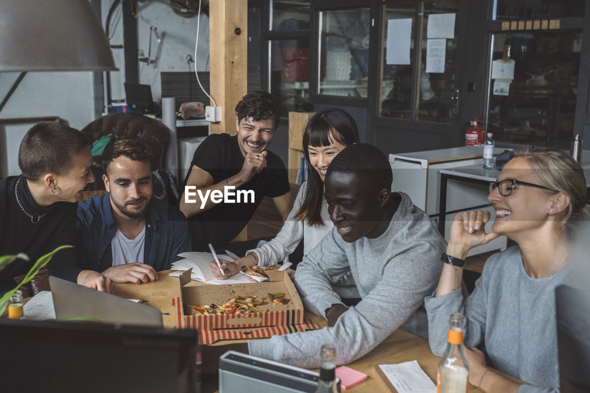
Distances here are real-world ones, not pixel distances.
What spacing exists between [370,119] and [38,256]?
4.62 meters

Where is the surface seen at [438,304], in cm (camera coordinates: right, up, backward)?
(39, -29, -165)

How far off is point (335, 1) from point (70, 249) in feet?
17.1

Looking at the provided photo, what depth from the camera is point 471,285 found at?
6.38ft

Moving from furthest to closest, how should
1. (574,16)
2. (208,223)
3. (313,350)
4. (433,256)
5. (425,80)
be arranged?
(425,80), (574,16), (208,223), (433,256), (313,350)

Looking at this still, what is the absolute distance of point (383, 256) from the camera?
1806 millimetres

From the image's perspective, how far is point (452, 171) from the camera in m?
4.05

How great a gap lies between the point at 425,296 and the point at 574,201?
477 mm

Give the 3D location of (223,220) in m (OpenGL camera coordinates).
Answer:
(-0.39, -0.13, -3.20)

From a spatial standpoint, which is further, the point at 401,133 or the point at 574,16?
the point at 401,133

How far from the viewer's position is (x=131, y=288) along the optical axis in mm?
2042

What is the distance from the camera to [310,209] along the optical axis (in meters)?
2.55

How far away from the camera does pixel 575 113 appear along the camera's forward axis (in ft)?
15.5

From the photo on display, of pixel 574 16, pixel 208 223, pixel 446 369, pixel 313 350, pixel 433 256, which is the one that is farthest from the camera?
pixel 574 16

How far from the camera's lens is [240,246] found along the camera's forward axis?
300 cm

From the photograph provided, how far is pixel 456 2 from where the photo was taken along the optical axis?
17.8ft

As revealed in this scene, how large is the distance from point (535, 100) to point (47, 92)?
224 inches

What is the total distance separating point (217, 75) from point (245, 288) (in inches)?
68.4

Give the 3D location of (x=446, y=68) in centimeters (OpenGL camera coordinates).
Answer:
(140, 118, -558)

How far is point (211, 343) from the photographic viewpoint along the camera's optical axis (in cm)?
157

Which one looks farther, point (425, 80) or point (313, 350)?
point (425, 80)

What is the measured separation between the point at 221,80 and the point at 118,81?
16.9 ft

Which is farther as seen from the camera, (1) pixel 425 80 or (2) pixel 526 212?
(1) pixel 425 80
